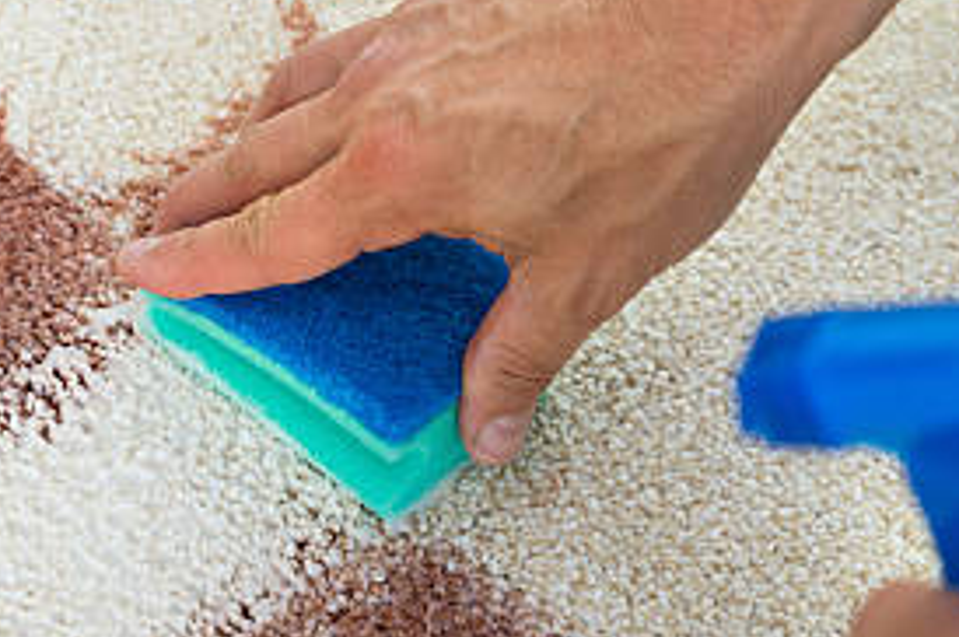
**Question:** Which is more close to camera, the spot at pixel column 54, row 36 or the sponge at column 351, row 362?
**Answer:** The sponge at column 351, row 362

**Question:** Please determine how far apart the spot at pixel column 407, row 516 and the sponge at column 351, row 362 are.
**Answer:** 1.8 inches

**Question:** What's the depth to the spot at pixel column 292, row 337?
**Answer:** 19.6 inches

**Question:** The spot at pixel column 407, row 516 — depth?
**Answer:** 20.0 inches

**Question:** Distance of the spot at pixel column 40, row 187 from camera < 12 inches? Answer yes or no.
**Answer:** No

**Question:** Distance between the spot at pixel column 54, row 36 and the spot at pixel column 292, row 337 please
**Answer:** 5.8 inches

